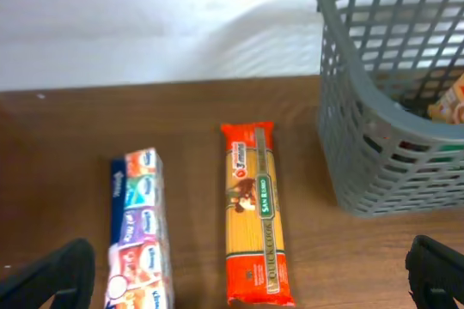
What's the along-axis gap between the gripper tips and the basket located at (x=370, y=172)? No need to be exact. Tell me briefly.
Looks like 20 centimetres.
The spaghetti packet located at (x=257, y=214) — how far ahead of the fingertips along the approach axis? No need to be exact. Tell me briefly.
Approximately 27 centimetres.
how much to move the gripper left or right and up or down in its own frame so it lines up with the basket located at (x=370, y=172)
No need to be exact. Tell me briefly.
Move 12 centimetres to the right and 8 centimetres down.
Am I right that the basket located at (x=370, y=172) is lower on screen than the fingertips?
No.
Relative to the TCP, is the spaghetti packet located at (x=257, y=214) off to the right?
No
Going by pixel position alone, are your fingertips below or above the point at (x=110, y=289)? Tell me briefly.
In the photo, the fingertips are above the point at (x=110, y=289).
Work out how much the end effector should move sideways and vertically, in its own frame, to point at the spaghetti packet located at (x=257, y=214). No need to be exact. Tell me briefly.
Go 2 centimetres to the left and 20 centimetres down.
